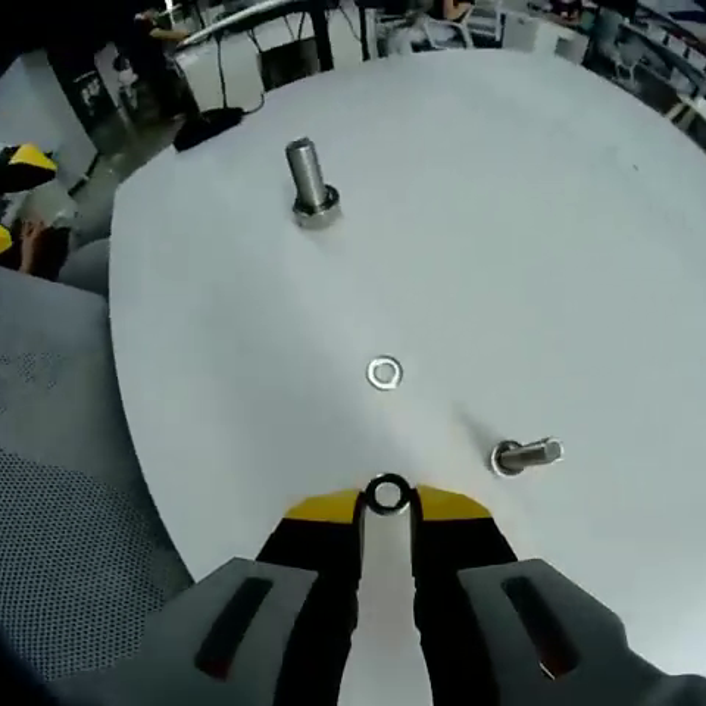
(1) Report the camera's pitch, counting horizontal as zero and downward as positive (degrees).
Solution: 67
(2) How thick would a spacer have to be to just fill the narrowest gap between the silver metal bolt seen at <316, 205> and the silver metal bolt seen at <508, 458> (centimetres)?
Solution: 18.0
